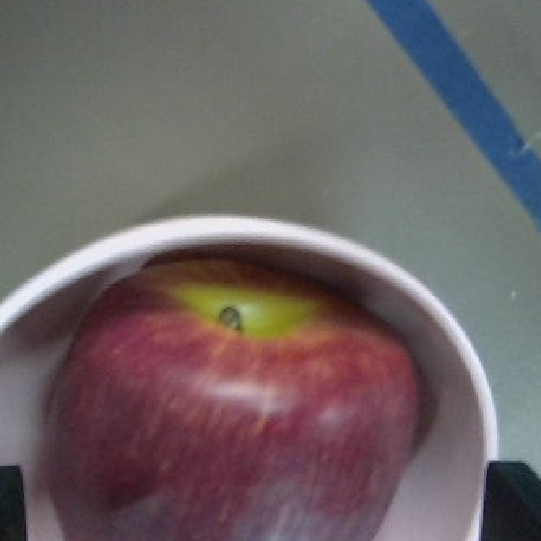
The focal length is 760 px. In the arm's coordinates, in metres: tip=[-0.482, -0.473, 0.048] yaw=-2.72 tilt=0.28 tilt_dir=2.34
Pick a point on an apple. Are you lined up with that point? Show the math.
Apple: pixel (234, 408)
Where the gripper would land: (250, 488)
Gap right in the picture ≈ -0.004 m
Gap up in the picture ≈ 0.024 m
Picture right, in the arm's axes = (cos(yaw), sin(yaw)) = (cos(-2.72), sin(-2.72)) = (-0.912, -0.409)
Picture up, in the arm's axes = (-sin(yaw), cos(yaw)) = (0.409, -0.912)
Move = gap right × picture right + gap up × picture up = -0.004 × (-0.912, -0.409) + 0.024 × (0.409, -0.912) = (0.013, -0.020) m
Goal = tip + move = (-0.482, -0.473) + (0.013, -0.020) = (-0.469, -0.493) m
Length of the move = √(0.013² + (-0.020)²) = 0.024 m
Lined up (within 0.02 m)? 0.024 ≥ 0.02, so no
